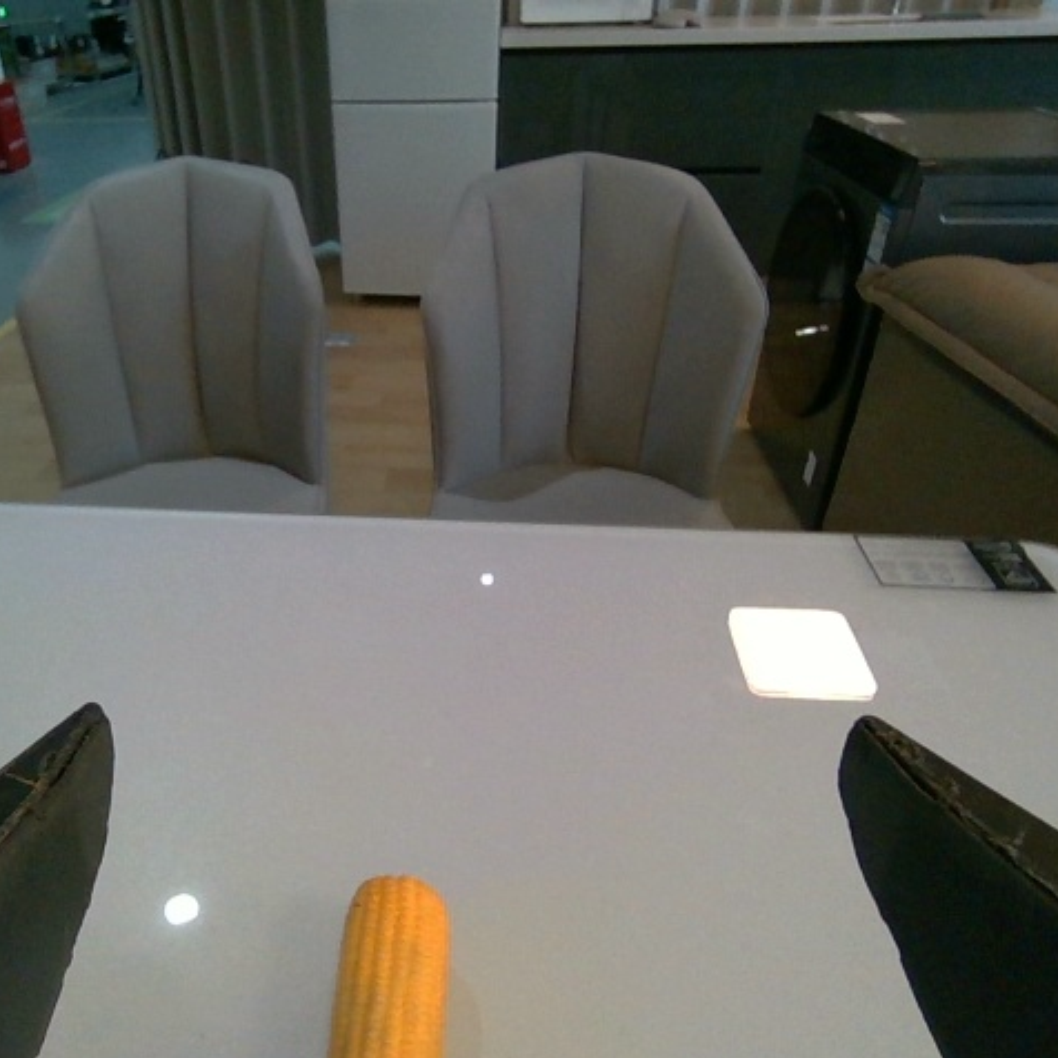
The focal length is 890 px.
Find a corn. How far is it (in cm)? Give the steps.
Location: (392, 967)
Endpoints: (338, 968), (449, 977)
Apparent size = √((449 − 338)² + (977 − 968)²) = 111 px
Actual size ≈ 4.9 cm
Distance from the camera = focal length × actual size ÷ apparent size = 890 × 4.9 ÷ 111 = 39.3 cm
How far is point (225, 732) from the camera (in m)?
0.590
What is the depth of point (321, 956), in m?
0.443
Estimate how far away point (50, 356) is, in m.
1.204
